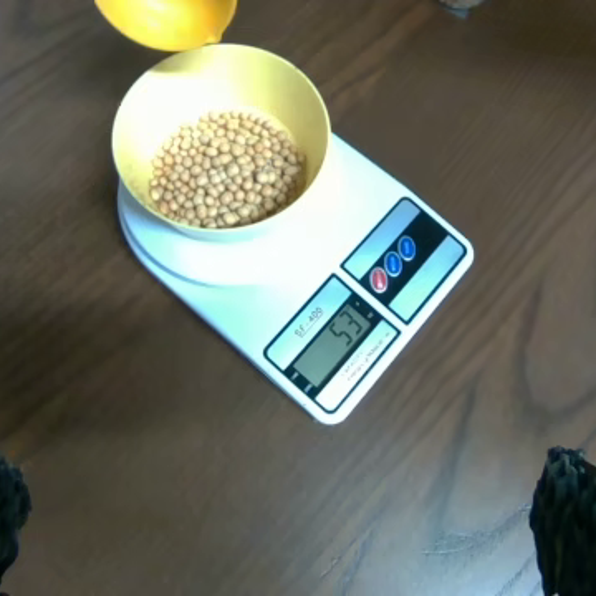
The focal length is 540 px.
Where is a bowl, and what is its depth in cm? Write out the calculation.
Location: (219, 76)
Endpoints: (113, 143), (328, 143)
Span in pixels = 328 - 113 = 215 px
Actual span ~ 11.8 cm
Distance from the camera = focal length * actual span / span in pixels = 540 * 11.8 / 215 = 29.6 cm
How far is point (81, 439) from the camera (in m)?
0.32
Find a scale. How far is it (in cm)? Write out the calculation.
Location: (318, 295)
Endpoints: (212, 324), (358, 153)
Span in pixels = sqrt((358 - 212)**2 + (324 - 153)**2) = 225 px
Actual span ~ 14.9 cm
Distance from the camera = focal length * actual span / span in pixels = 540 * 14.9 / 225 = 35.8 cm
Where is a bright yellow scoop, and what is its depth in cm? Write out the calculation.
Location: (171, 25)
Endpoints: (113, 25), (227, 25)
Span in pixels = 227 - 113 = 114 px
Actual span ~ 5.3 cm
Distance from the camera = focal length * actual span / span in pixels = 540 * 5.3 / 114 = 25.1 cm
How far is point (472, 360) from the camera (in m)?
0.34
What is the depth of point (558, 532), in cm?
8.9
